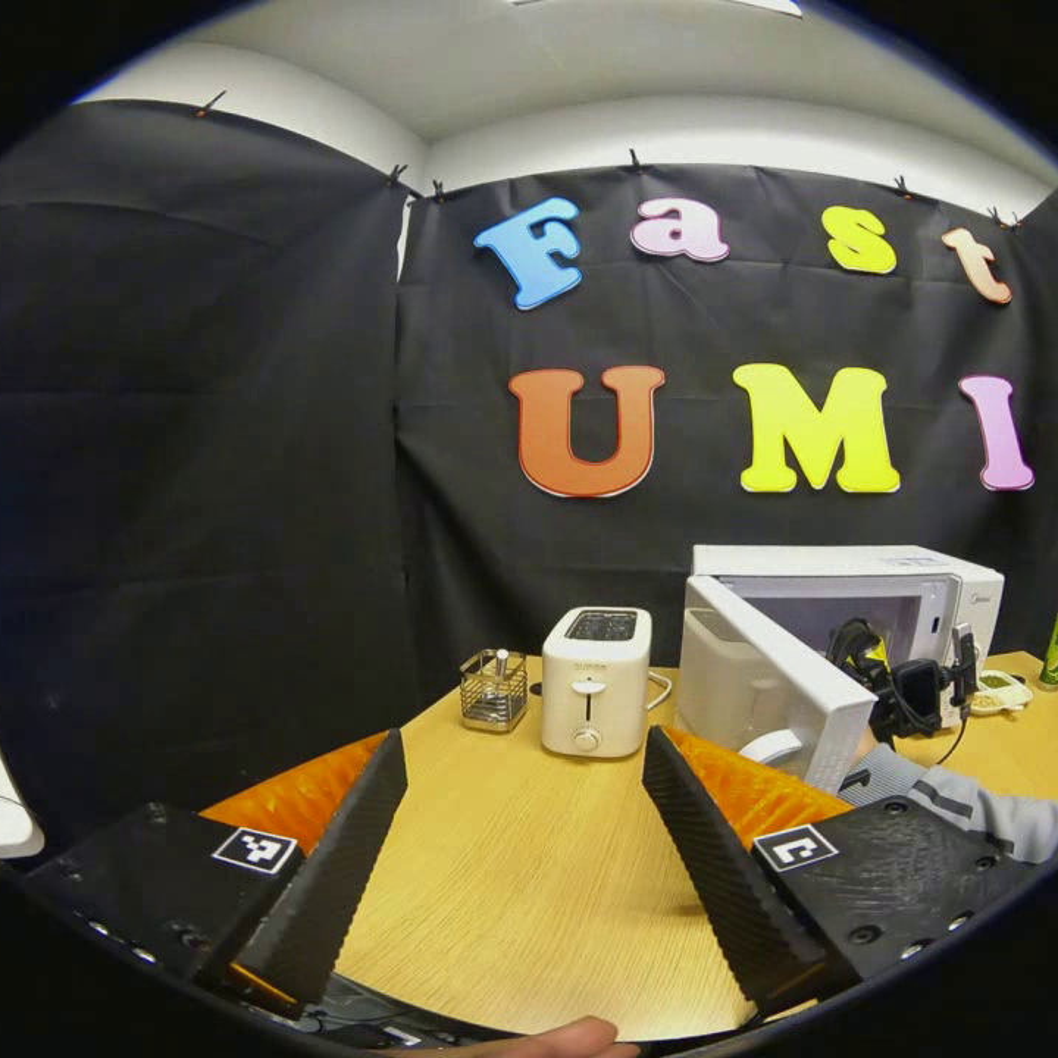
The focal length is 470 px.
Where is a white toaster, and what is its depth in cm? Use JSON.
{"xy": [597, 644], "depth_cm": 49.8}
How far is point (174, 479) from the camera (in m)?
0.56
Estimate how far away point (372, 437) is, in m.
0.88
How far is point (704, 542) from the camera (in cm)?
83.6
